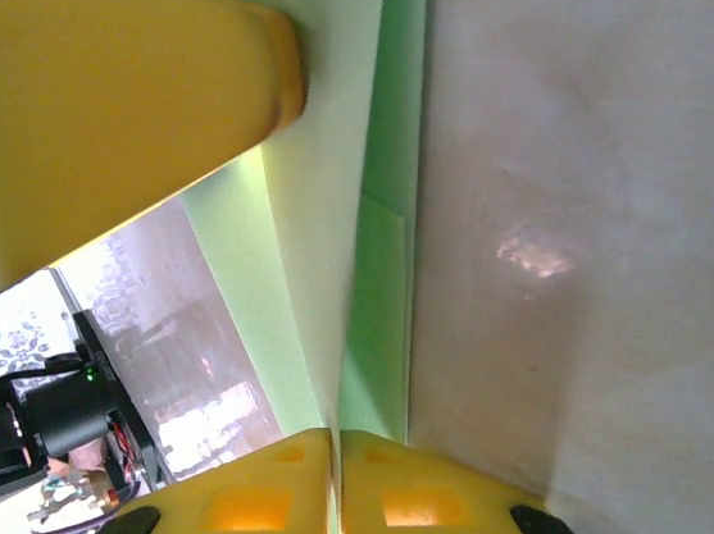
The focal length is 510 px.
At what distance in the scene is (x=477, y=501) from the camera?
6.6 cm

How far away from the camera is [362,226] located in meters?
0.08

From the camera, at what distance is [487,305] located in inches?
2.48

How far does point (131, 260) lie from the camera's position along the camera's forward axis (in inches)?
8.84

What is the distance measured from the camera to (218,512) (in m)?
0.07

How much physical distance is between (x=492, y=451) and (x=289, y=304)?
1.95 inches

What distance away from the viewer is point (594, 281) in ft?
0.17

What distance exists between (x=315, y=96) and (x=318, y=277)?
0.101 feet

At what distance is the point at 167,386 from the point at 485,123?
0.24 meters

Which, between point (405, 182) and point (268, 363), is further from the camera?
point (268, 363)

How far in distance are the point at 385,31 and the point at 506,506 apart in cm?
6.1

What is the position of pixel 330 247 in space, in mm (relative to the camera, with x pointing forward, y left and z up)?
(83, 4, 3)

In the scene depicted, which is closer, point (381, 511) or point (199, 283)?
point (381, 511)

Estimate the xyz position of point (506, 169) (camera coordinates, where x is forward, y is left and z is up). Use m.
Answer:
(0.055, -0.016, 0.010)

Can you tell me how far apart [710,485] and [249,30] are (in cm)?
6.8

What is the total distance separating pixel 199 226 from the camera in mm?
133

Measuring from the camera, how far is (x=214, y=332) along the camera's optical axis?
0.16m

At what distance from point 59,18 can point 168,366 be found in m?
0.21

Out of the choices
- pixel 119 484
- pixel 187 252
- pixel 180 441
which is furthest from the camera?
pixel 119 484

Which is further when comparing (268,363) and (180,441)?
(180,441)

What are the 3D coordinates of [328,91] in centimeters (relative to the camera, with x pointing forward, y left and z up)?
(6.9, 0.4, 2.4)

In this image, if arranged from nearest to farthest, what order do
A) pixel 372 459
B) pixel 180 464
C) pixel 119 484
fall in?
pixel 372 459
pixel 180 464
pixel 119 484

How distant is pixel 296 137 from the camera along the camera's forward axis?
79 mm
